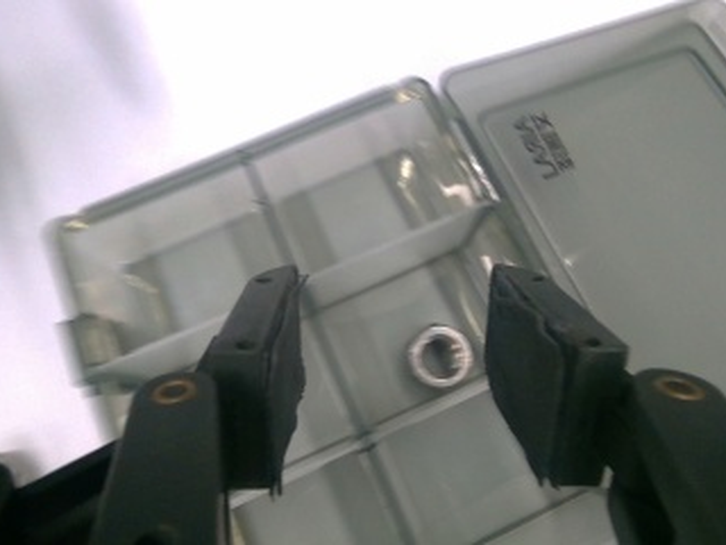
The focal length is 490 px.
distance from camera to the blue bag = blue bag not found
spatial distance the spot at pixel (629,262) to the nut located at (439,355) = 3.2 inches
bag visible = N
